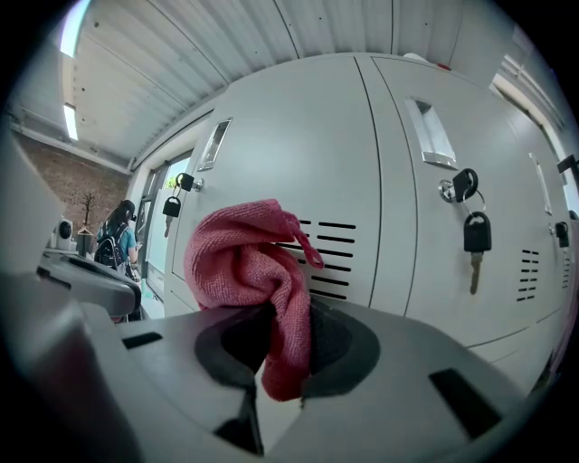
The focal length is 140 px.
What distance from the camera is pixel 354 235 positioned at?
0.327 ft

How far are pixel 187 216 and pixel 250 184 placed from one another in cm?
11.9

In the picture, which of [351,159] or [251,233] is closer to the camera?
[251,233]

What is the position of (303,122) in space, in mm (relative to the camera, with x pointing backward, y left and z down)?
(-134, -18, -123)

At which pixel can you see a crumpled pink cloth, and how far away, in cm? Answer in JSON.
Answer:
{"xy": [251, 263], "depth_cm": 8.0}

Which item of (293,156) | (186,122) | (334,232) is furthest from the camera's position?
(186,122)

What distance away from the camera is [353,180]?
0.349 ft

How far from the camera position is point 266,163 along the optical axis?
0.141 meters

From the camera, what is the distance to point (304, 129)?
13.2cm

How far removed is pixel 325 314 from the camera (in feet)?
0.225

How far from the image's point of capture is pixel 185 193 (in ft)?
0.634

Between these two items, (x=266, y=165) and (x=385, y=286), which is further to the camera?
(x=266, y=165)

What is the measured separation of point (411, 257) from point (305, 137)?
0.149 m

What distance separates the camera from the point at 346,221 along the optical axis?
0.104m

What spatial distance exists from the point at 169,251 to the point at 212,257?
0.192 metres

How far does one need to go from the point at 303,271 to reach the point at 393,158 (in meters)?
0.128

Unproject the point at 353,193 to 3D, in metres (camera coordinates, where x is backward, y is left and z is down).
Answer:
(-0.105, -0.054, -0.030)

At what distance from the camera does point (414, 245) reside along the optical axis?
0.082 metres
